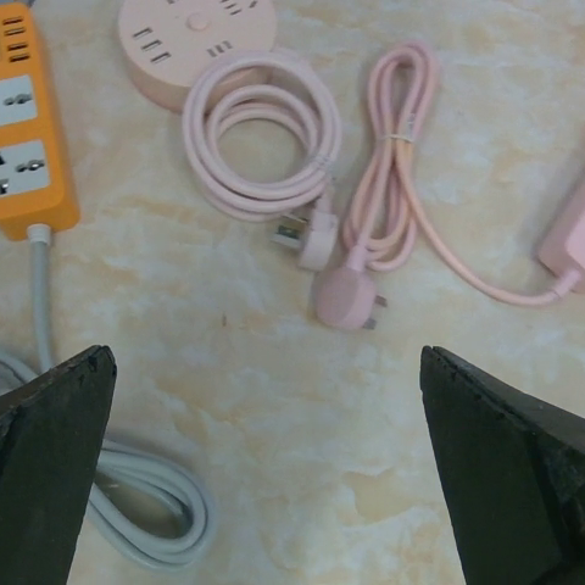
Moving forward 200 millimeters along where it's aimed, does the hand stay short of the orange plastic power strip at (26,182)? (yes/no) no
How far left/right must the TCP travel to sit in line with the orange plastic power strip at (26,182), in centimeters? 14.2 left
